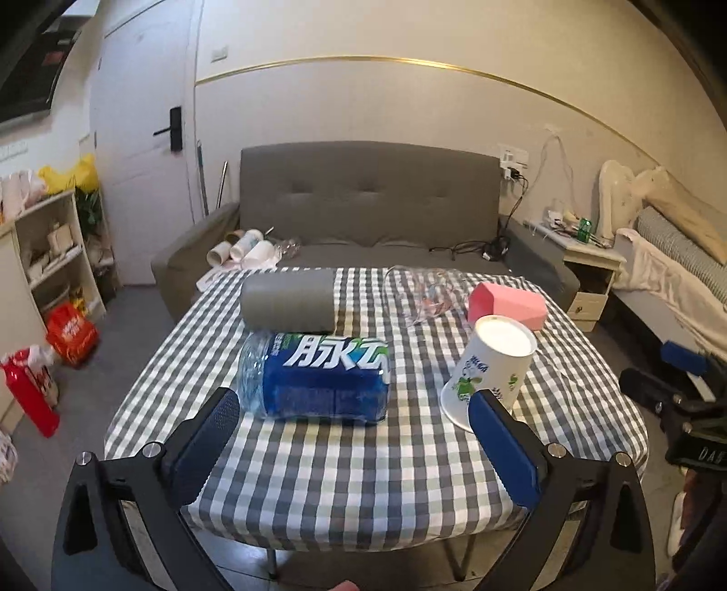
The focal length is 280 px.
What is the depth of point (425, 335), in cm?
31.9
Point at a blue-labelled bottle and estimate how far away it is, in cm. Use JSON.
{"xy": [317, 377], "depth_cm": 18.3}
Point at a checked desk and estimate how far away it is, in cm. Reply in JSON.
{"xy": [363, 477], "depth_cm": 17.7}
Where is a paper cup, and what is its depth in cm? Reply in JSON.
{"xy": [491, 363], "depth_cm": 17.9}
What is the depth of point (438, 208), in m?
1.082
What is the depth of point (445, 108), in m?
0.956
